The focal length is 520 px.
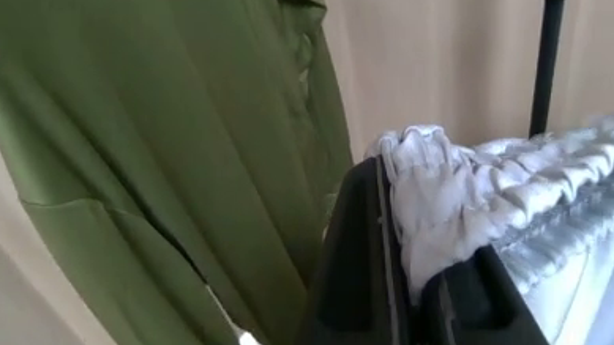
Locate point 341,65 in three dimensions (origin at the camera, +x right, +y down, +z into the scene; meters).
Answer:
(0.051, -0.152, 0.738)

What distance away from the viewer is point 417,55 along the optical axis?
777mm

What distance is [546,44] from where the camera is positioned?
57.4 cm

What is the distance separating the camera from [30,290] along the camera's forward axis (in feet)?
2.465

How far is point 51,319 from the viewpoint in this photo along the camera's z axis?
0.793m

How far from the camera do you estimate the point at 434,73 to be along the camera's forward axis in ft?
2.655

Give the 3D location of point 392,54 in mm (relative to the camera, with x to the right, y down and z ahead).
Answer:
(127, -174, 758)

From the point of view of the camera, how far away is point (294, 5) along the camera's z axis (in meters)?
0.471

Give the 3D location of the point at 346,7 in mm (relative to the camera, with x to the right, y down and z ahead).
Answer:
(54, -218, 686)

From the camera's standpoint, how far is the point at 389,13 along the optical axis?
0.715 metres

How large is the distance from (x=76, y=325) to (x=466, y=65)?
742 millimetres

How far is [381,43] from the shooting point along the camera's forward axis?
29.13 inches

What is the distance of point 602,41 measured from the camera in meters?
0.912
